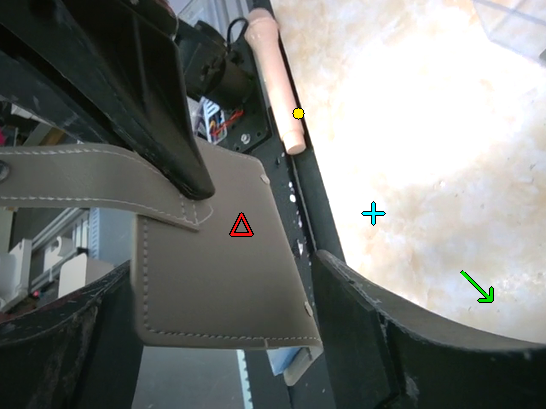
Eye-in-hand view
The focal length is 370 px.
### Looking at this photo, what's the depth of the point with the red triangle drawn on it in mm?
157 mm

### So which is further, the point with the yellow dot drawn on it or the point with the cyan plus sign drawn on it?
The point with the yellow dot drawn on it

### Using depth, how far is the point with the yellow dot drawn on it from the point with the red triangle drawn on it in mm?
356 mm

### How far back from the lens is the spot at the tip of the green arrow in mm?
305 mm

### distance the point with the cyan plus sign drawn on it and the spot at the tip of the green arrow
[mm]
126 mm

